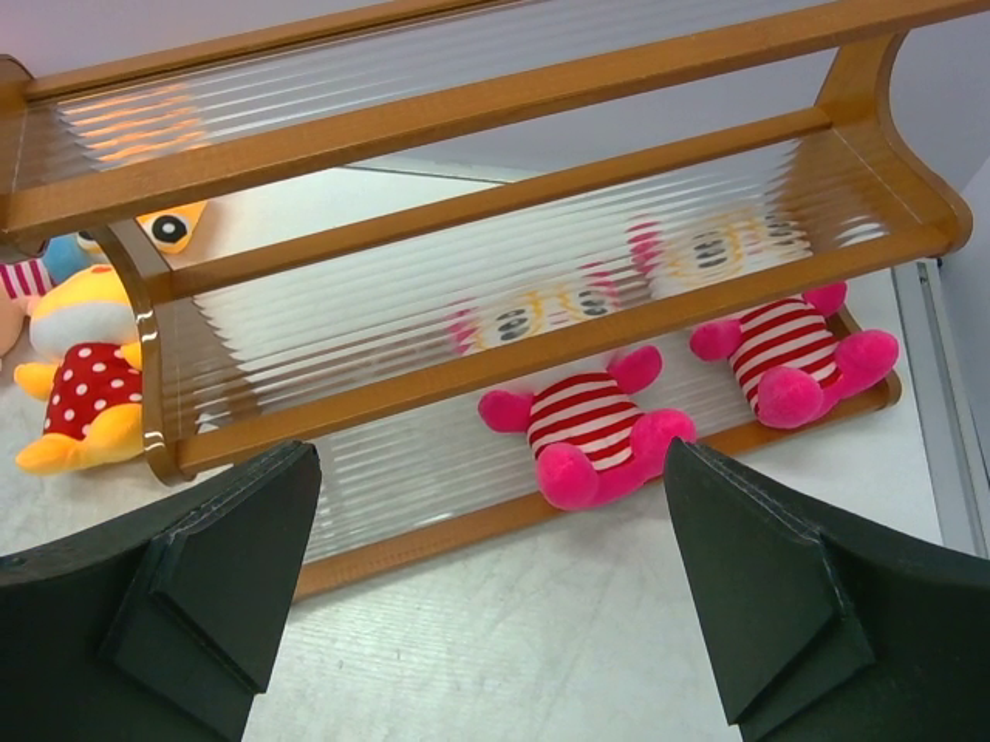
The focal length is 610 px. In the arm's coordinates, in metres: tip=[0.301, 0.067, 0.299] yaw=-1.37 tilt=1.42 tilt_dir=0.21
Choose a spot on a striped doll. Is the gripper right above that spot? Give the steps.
Striped doll: pixel (795, 370)
Spot straight below the gripper: (517, 633)
Error right in the picture: about 0.190 m
Error up in the picture: about 0.149 m
Picture right, in the arm's axes = (cos(yaw), sin(yaw)) = (cos(-1.37), sin(-1.37)) = (0.199, -0.980)
Picture up, in the arm's axes = (-sin(yaw), cos(yaw)) = (0.980, 0.199)
Move = error right * picture right + error up * picture up = 0.190 * (0.199, -0.980) + 0.149 * (0.980, 0.199) = (0.184, -0.157) m
Goal = tip + move = (0.301, 0.067) + (0.184, -0.157) = (0.485, -0.090) m
Length of the move = sqrt(0.184^2 + (-0.157)^2) = 0.242 m
Lined up (within 0.02 m)? 0.242 >= 0.02, so no
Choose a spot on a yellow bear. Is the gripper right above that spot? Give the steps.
Yellow bear: pixel (84, 331)
Spot straight below the gripper: (517, 633)
Error right in the picture: about -0.331 m
Error up in the picture: about 0.206 m
Picture right, in the arm's axes = (cos(yaw), sin(yaw)) = (cos(-1.37), sin(-1.37)) = (0.199, -0.980)
Picture up, in the arm's axes = (-sin(yaw), cos(yaw)) = (0.980, 0.199)
Move = error right * picture right + error up * picture up = -0.331 * (0.199, -0.980) + 0.206 * (0.980, 0.199) = (0.136, 0.365) m
Goal = tip + move = (0.301, 0.067) + (0.136, 0.365) = (0.437, 0.432) m
Length of the move = sqrt(0.136^2 + 0.365^2) = 0.390 m
Lined up (within 0.02 m)? 0.390 >= 0.02, so no
